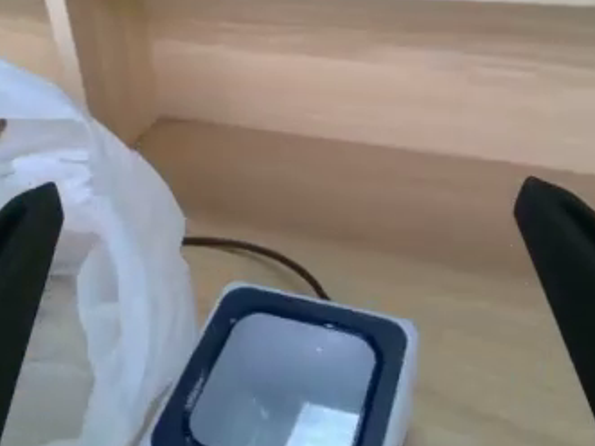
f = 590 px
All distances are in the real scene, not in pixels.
Calculate the distance from the point at [425, 99] to the point at [295, 392].
0.315 m

Which object, the point at [457, 443] or the point at [144, 416], has more distance to the camera?
the point at [457, 443]

Identify whichever of the point at [504, 416] and the point at [320, 213] lies farther from the camera.
the point at [320, 213]

The point at [425, 99] — depth?
0.488 m

Camera distance of the point at [295, 392]?
0.244 m

